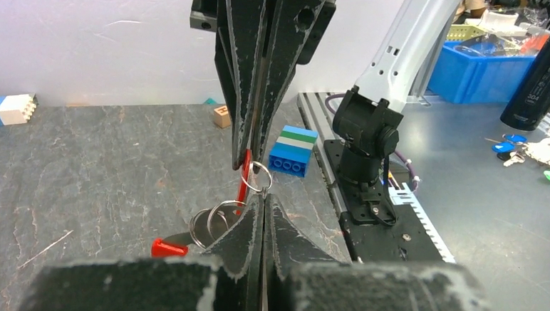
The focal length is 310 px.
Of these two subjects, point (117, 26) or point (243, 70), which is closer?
point (243, 70)

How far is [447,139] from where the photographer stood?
0.629 m

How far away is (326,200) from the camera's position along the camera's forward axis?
0.478 metres

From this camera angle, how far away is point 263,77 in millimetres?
148

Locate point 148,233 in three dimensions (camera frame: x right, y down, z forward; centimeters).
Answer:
(-17.1, 10.6, 41.0)

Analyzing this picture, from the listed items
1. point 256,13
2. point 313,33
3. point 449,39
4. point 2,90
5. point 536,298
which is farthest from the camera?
point 449,39

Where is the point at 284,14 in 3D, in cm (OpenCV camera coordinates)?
(0.4, -6.1, 13.5)

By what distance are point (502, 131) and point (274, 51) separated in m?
0.715

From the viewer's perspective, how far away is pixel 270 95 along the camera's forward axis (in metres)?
0.151

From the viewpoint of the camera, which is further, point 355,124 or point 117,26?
point 117,26

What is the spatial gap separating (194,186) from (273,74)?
0.373 meters

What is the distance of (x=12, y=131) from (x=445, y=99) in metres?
0.942

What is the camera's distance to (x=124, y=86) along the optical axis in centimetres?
69.2

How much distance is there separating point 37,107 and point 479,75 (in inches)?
38.37

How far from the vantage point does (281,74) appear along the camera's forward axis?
0.483 ft

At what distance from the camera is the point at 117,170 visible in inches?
19.83

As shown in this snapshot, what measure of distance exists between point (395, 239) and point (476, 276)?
0.104 meters

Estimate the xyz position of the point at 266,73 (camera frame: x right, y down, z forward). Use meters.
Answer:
(-0.004, -0.039, 0.147)

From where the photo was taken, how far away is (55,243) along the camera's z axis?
387 millimetres

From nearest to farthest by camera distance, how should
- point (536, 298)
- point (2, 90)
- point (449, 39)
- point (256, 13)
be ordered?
point (256, 13)
point (536, 298)
point (2, 90)
point (449, 39)

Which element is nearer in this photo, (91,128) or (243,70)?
(243,70)

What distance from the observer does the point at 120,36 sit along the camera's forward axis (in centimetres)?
62.9

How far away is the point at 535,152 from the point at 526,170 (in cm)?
6.2
